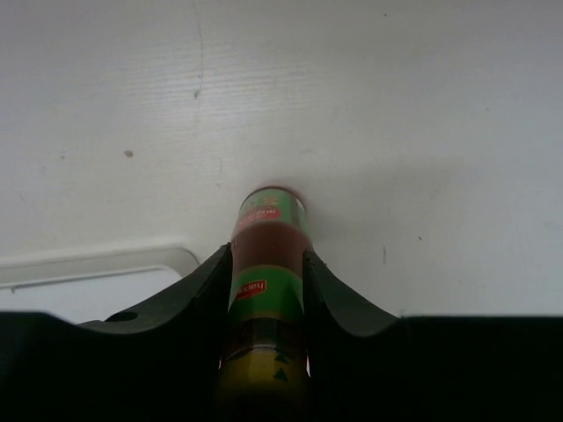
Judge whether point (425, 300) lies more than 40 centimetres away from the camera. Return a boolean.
false
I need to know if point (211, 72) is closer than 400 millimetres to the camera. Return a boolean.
true
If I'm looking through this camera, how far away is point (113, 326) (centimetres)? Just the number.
6.6
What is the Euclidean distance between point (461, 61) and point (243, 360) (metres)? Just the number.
0.271
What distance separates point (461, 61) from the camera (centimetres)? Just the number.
26.1
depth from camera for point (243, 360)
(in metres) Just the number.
0.102
